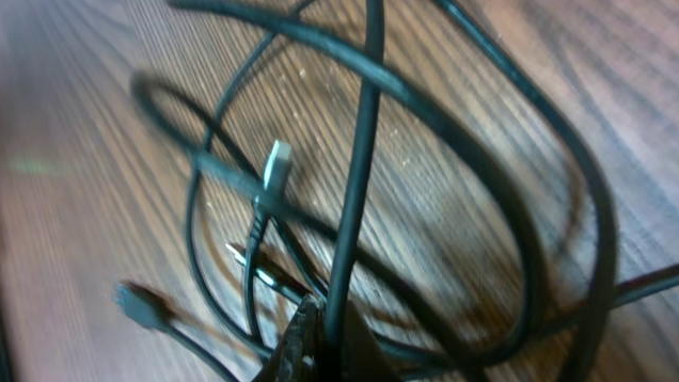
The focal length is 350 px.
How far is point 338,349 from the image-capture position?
0.070 m

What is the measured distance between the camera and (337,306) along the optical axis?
82 mm

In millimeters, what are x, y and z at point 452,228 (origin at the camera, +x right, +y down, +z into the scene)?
(42, 14, 128)

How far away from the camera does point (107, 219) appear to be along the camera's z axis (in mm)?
212

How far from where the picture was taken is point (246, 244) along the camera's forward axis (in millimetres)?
166

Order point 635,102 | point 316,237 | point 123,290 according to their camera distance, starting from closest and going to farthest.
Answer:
point 635,102 → point 316,237 → point 123,290

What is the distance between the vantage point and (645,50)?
0.356 feet

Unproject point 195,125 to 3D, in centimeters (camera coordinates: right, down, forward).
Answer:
(-7.8, -3.6, 18.6)

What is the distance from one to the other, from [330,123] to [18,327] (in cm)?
27.4

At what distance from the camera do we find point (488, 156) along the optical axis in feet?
0.410

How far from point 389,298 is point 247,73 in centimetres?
12.7

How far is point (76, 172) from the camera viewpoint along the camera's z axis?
23.0 cm

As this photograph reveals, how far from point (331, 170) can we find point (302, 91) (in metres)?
0.041

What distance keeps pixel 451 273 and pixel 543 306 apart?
31 mm

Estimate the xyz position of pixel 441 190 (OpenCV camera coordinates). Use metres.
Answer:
(0.038, 0.000, 0.131)

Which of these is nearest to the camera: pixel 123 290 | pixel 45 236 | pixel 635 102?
pixel 635 102

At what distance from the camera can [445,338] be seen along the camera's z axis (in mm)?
126

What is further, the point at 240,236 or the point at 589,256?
the point at 240,236

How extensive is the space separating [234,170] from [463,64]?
4.50 inches

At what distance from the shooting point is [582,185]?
0.112 m

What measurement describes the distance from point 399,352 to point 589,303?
66 mm

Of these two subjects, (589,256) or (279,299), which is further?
(279,299)

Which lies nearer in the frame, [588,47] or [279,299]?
[588,47]
